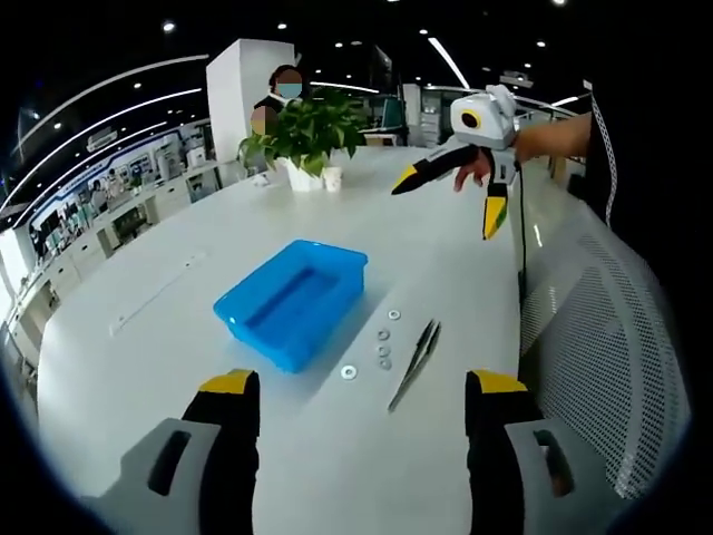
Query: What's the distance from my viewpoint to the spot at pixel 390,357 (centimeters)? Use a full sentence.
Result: From the viewpoint of this photo, the spot at pixel 390,357 is 23.2 cm away.
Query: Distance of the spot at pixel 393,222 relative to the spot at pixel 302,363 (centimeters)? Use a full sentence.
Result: A string stretched from the spot at pixel 302,363 to the spot at pixel 393,222 would measure 35.8 cm.
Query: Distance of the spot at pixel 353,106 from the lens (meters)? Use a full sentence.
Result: Along the camera's viewing axis, the spot at pixel 353,106 is 0.598 m out.
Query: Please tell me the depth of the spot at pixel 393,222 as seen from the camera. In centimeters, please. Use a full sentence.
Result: The spot at pixel 393,222 is at a depth of 49.2 cm.
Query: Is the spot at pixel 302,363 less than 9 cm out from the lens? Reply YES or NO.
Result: NO
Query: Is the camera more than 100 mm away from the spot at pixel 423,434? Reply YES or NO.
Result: YES
